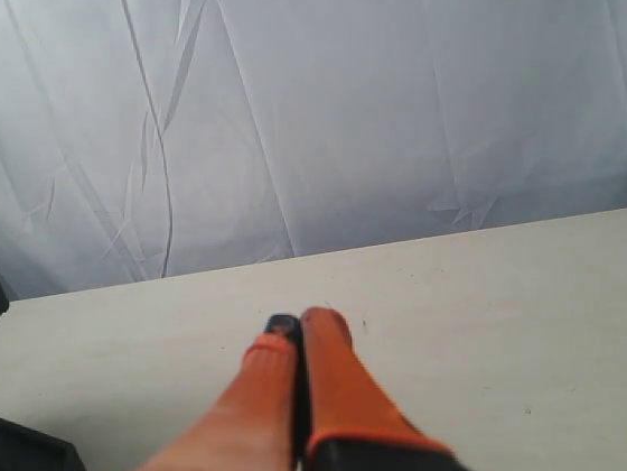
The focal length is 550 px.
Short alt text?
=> Orange gripper over a bare pale surface
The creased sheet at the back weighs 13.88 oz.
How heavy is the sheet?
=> 13.88 oz
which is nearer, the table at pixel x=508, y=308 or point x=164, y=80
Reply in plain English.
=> The table at pixel x=508, y=308 is closer.
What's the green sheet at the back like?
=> The sheet at the back is pale grey, not green, and it's creased.
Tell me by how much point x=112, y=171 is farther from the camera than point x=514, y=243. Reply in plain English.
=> 18.0 centimetres more distance.
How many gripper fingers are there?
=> There are two gripper fingers.
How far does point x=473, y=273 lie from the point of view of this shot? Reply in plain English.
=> About 60.3 centimetres from the camera.
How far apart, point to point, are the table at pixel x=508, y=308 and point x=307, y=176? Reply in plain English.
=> It comes to 35.7 centimetres.
